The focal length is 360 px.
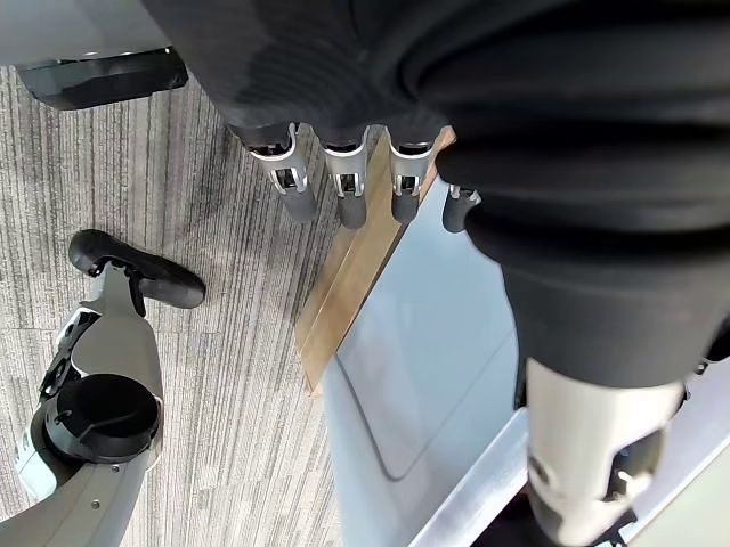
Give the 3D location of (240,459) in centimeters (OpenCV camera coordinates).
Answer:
(-32.1, 40.0, 86.6)

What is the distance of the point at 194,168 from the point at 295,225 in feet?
0.572

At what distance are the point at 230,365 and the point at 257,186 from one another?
36.6cm

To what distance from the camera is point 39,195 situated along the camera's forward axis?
1.652 feet

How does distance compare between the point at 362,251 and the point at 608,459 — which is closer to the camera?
the point at 608,459

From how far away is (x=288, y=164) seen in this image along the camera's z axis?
5.31 inches

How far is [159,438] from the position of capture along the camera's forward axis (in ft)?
1.033

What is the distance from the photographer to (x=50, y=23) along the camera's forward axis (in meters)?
0.157

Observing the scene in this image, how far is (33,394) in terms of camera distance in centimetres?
64.0

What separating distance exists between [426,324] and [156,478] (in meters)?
0.798

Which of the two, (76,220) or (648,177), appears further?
(76,220)

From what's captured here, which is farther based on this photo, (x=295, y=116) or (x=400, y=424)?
(x=400, y=424)

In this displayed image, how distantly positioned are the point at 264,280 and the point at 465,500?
1.730 feet

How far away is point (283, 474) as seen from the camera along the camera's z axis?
0.954m

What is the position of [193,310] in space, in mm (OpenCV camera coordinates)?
(-323, 29, 645)

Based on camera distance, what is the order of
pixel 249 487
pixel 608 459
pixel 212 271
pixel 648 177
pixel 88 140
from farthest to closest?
pixel 249 487
pixel 212 271
pixel 88 140
pixel 608 459
pixel 648 177

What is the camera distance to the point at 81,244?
0.523 m

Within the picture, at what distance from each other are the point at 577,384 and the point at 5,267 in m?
0.753

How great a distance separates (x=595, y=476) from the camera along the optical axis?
0.075 meters

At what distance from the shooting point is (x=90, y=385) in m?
0.290

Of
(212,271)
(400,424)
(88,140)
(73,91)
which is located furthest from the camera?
(212,271)

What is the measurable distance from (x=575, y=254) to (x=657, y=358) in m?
0.022

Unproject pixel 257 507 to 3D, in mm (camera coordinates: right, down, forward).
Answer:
(-316, 583, 981)
